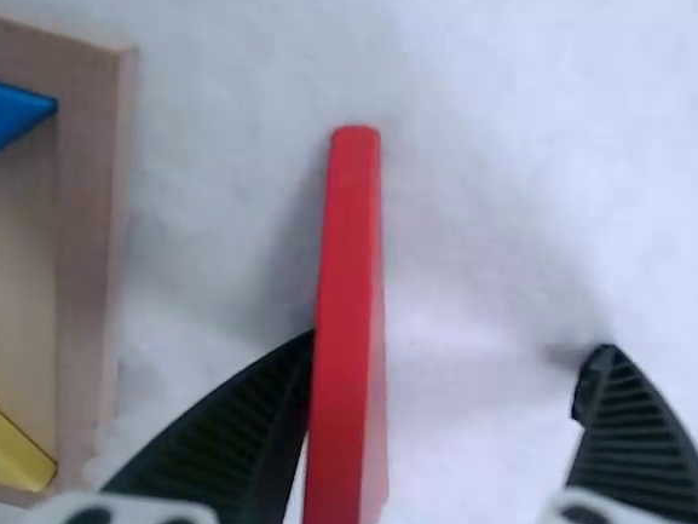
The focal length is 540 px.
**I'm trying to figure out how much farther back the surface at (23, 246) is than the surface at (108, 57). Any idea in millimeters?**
21 mm

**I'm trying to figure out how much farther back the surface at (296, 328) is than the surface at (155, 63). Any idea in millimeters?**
23 mm

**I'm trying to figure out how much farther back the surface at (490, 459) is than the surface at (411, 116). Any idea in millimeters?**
35 mm

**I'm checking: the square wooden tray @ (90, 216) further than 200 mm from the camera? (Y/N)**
N

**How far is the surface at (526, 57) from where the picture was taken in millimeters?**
86 mm

